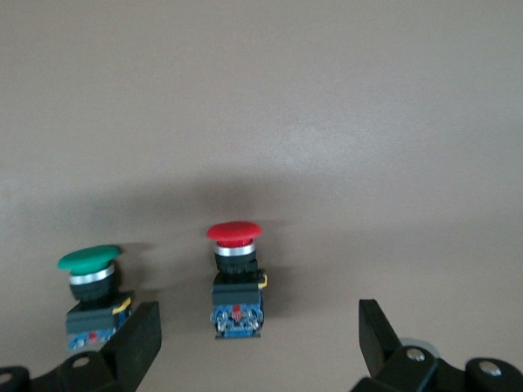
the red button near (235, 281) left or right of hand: Left
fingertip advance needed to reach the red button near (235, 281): 7.6cm
